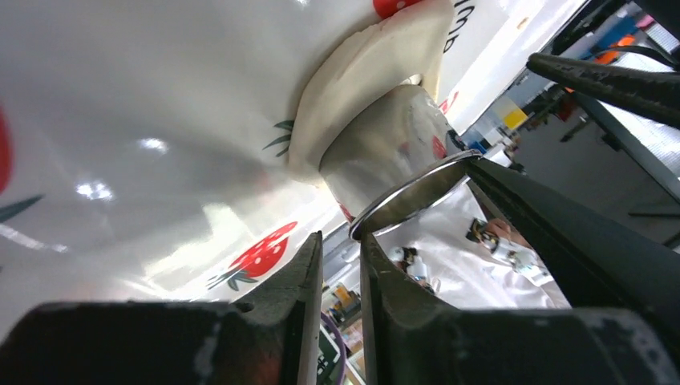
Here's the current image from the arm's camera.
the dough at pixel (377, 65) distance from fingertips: 3 in.
